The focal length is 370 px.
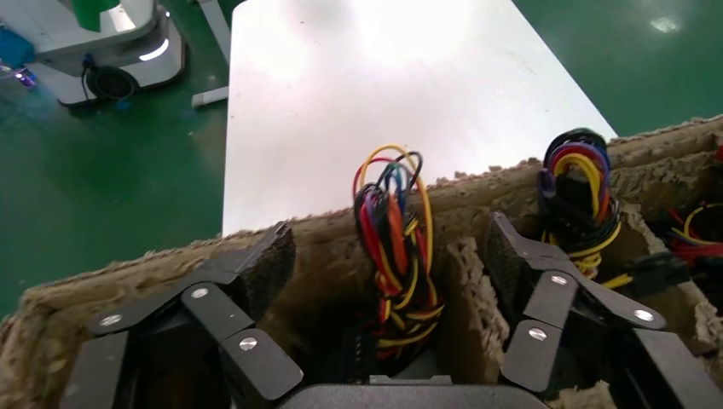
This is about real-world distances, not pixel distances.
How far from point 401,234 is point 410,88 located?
0.548 m

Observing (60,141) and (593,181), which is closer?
(593,181)

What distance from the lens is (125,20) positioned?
5.205 ft

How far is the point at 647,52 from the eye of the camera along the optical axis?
1656 mm

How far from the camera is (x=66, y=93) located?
5.617 ft

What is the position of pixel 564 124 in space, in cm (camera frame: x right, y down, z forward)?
(31.1, -13.0, 57.2)

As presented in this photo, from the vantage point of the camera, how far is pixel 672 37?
1.682 metres

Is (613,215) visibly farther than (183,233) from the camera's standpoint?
No

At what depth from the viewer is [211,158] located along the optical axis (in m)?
1.535

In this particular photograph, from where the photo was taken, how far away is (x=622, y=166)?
0.190 metres

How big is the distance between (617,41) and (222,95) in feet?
6.089

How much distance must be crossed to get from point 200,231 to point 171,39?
40.76 inches

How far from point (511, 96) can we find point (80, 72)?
187.9cm

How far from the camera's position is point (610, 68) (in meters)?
1.639

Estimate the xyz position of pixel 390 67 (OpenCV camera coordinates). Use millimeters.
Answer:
(50, -265, 697)

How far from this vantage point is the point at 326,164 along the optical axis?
58.7 centimetres

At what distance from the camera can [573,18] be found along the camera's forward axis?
1859 mm

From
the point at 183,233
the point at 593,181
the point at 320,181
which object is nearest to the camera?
the point at 593,181

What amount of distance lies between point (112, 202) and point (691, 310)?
5.803ft

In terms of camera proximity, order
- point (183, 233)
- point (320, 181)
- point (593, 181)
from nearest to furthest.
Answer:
point (593, 181)
point (320, 181)
point (183, 233)

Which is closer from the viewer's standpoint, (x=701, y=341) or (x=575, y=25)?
(x=701, y=341)

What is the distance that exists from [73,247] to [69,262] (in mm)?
62

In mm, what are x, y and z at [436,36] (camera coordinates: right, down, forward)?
(145, -343, 735)
